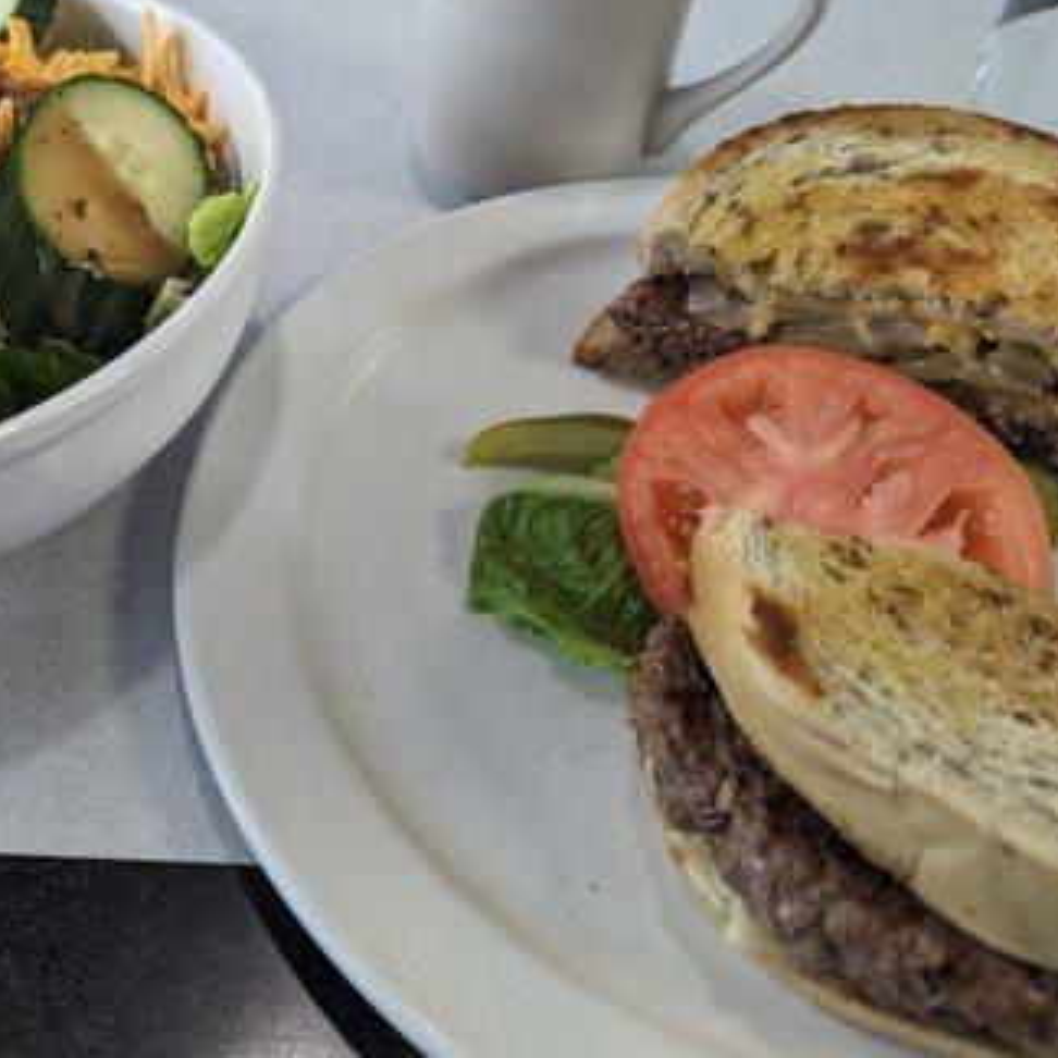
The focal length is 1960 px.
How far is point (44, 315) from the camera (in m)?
0.340
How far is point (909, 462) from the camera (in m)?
0.335
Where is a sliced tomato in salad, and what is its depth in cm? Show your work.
Position in the image: (821, 465)
Edge pixels: (622, 452), (1030, 484)
Size in pixels = √((1030 - 622)² + (484 - 452)²) = 409 px
Actual size ≈ 7.0 cm
Depth = focal length × actual size / size in pixels = 1960 × 7.0 / 409 = 33.5 cm
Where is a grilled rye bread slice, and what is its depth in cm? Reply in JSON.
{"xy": [942, 733], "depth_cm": 29.0}
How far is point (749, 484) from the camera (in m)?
0.335
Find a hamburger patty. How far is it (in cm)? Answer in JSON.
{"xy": [693, 341], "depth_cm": 37.7}
